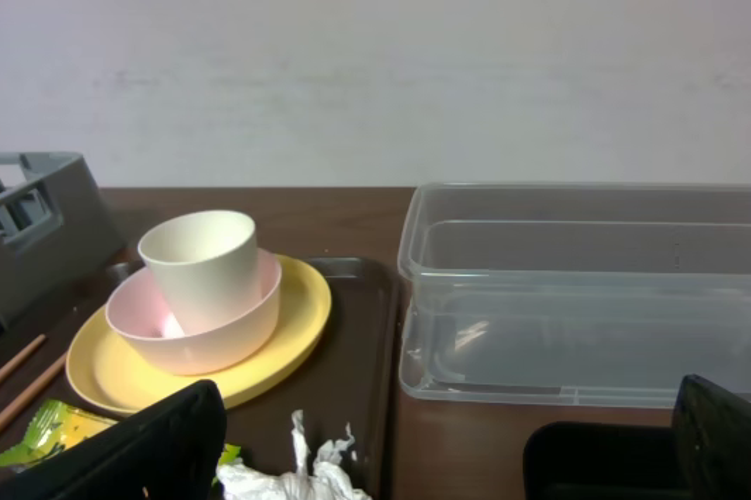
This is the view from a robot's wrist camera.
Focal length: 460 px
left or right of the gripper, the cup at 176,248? left
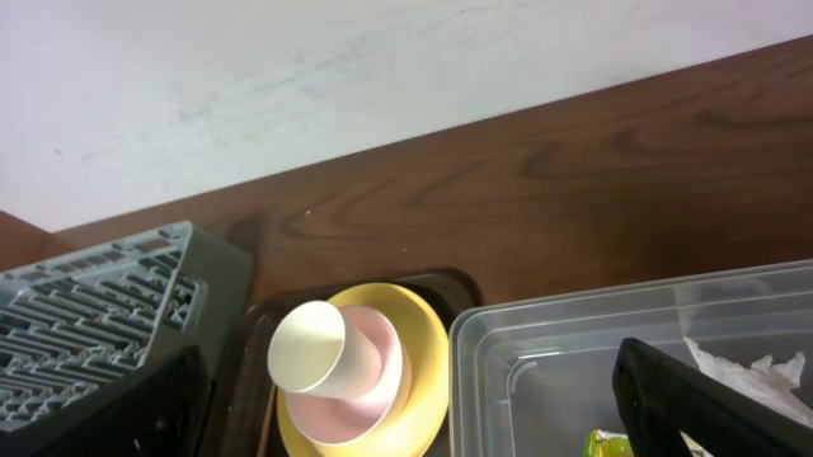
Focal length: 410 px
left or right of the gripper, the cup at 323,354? left
